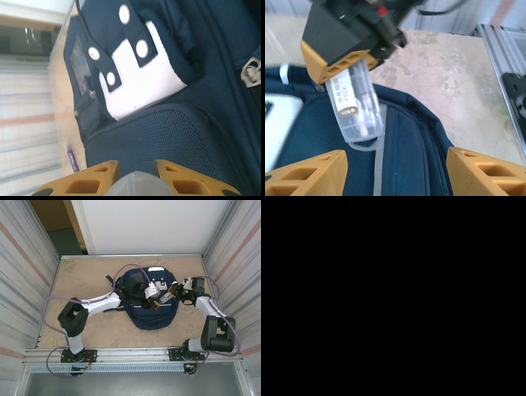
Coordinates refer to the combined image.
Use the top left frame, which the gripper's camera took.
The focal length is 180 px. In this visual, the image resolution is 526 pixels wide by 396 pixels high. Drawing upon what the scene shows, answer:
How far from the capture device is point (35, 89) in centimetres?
85.9

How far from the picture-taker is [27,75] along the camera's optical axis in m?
0.854

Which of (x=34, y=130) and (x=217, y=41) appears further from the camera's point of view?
(x=34, y=130)

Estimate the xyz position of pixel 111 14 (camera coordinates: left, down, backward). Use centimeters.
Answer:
(1.8, -8.1, -18.2)

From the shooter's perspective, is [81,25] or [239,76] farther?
[81,25]

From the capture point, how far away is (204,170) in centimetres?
11.2

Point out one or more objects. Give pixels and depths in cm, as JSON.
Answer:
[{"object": "bag", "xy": [174, 131], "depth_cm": 13.1}]

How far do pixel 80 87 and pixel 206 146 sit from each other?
0.233 metres

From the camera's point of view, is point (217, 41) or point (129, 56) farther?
point (129, 56)

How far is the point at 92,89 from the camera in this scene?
0.254 meters

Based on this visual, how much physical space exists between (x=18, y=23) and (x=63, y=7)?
0.184m

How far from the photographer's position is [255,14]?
0.104 metres

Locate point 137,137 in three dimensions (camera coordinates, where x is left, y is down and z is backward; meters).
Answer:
(-0.006, 0.036, -0.167)

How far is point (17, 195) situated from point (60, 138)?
27.5cm

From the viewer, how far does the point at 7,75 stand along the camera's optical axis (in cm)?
81.0

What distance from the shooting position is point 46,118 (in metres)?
0.851

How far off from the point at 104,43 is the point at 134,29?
0.201 feet

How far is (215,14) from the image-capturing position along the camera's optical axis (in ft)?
0.383
